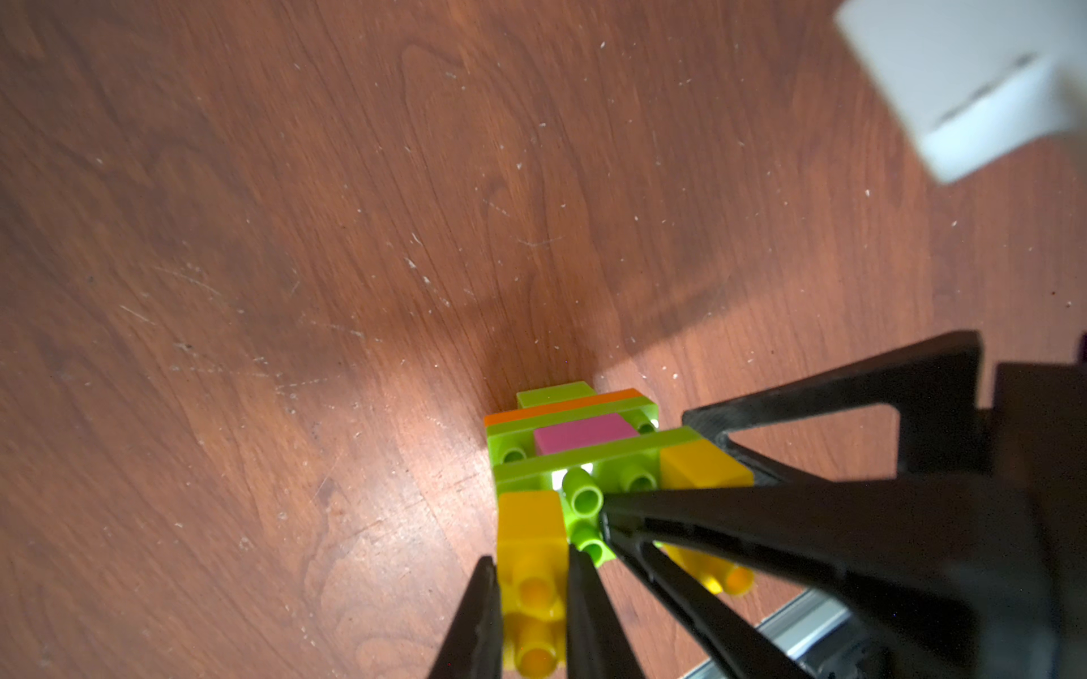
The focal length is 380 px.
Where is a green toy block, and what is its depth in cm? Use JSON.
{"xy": [564, 392], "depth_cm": 16.6}
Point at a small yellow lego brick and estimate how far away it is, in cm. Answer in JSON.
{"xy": [696, 465], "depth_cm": 10.6}
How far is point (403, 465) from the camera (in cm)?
16.6
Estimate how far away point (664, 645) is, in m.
0.227
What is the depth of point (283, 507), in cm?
15.8
